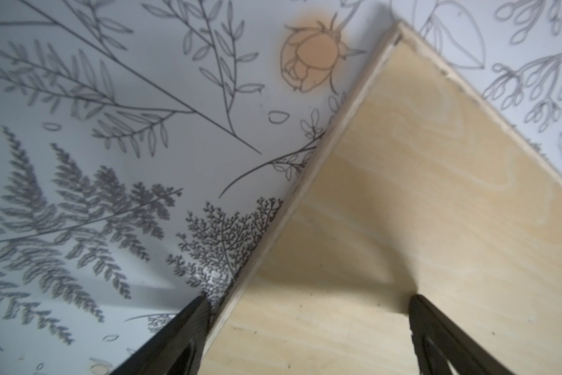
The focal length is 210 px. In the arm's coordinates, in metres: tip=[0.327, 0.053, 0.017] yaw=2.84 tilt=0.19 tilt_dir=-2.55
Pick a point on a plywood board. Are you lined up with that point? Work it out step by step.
Plywood board: at (427, 205)
Spot straight below the gripper: (307, 304)
Error right in the picture ≈ 0.049 m
Error up in the picture ≈ 0.042 m
Picture right, in the arm's axes = (cos(yaw), sin(yaw)) = (cos(2.84), sin(2.84)) = (-0.955, 0.297)
Picture up, in the arm's axes = (-sin(yaw), cos(yaw)) = (-0.297, -0.955)
Move = error right · picture right + error up · picture up = 0.049 · (-0.955, 0.297) + 0.042 · (-0.297, -0.955) = (-0.059, -0.026) m
New position = tip + move = (0.327, 0.053) + (-0.059, -0.026) = (0.268, 0.027) m
Length of the move = √((-0.059)² + (-0.026)²) = 0.064 m
Lined up (within 0.02 m)? 0.064 ≥ 0.02, so no
